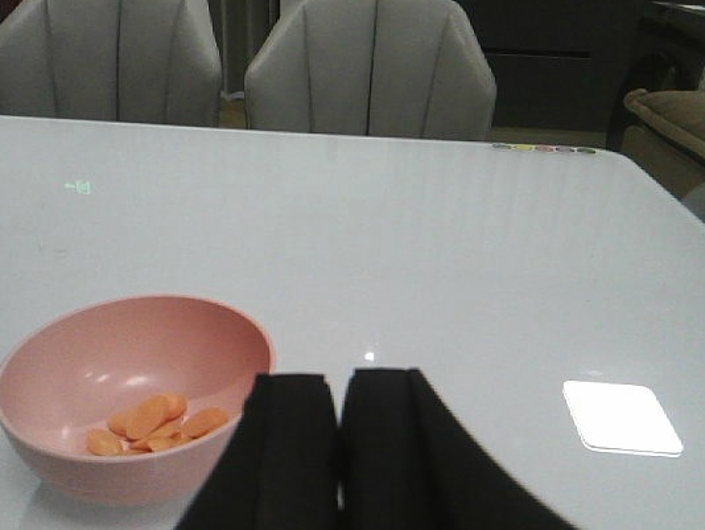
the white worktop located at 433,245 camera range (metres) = 0.60
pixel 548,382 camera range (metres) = 0.43
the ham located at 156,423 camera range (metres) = 0.35
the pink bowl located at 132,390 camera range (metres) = 0.38
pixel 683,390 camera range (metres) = 0.44
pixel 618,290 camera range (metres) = 0.55
